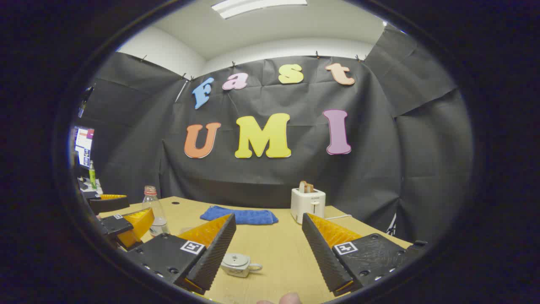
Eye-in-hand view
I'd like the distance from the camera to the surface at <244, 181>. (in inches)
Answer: Approximately 30.3 in.
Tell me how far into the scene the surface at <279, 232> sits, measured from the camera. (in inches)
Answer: Maybe 16.9 in.
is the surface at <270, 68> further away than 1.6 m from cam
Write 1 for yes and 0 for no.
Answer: 0
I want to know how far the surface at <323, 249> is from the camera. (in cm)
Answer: 7.0 cm from the camera.
